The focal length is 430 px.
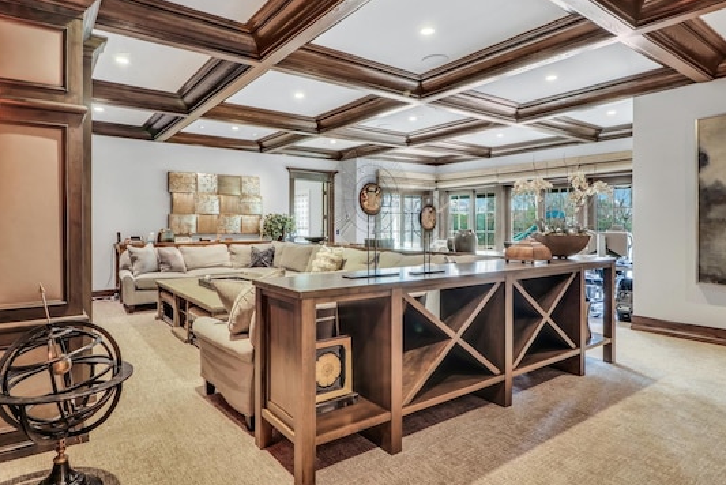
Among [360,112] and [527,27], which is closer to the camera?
[527,27]

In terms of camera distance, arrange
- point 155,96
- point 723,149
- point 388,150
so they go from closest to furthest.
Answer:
1. point 723,149
2. point 155,96
3. point 388,150

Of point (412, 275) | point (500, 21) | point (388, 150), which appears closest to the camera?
point (412, 275)

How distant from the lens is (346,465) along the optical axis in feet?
6.95

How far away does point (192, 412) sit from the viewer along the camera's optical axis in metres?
2.73

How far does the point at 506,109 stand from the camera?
5.50m

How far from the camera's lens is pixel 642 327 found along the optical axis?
15.3 feet

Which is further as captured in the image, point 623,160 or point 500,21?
point 623,160

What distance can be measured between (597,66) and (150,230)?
686cm

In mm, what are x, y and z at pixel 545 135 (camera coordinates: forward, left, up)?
(7288, -3174, 1867)

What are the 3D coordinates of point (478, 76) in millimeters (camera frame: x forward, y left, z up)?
(4011, -1112, 1593)

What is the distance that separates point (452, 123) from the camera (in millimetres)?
6525

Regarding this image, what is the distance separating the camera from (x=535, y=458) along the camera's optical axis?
2.15 metres

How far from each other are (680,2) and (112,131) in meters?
7.26

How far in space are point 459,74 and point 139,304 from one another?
4904mm

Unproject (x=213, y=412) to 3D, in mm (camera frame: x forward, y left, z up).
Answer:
(2724, 933, -1053)

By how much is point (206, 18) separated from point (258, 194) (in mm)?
5120

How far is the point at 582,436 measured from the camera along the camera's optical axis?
236 cm

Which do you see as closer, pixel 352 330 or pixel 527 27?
pixel 352 330

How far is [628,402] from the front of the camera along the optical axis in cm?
279

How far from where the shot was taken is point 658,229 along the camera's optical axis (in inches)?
177

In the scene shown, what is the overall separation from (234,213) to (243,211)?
0.16 m

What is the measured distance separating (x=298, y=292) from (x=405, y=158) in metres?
7.87
